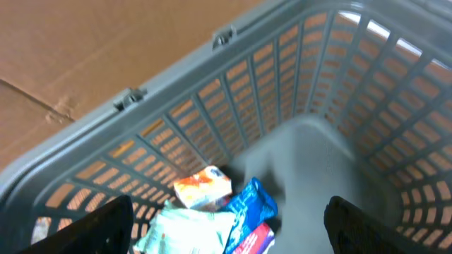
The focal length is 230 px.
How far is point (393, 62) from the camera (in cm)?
24.2
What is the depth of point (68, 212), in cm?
23.8
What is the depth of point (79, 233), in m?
0.066
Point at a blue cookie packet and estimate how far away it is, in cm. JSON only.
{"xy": [253, 207], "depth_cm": 31.1}
